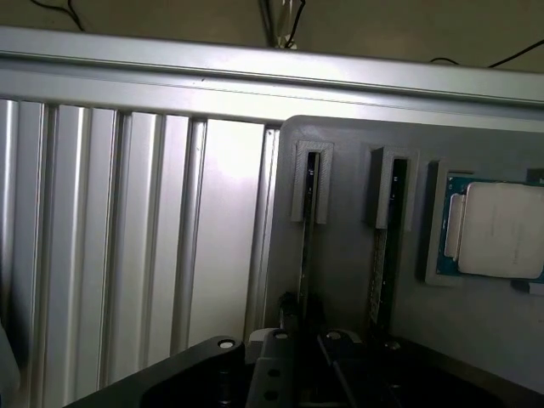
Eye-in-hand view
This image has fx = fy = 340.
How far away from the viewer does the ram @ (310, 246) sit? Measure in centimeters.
15.2
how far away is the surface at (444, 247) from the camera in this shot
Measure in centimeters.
15.0
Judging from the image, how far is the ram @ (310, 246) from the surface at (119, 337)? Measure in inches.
4.7
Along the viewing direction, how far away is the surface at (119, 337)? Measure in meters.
0.184
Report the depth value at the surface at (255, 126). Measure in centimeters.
17.2
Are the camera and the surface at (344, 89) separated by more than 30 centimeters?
Nope.
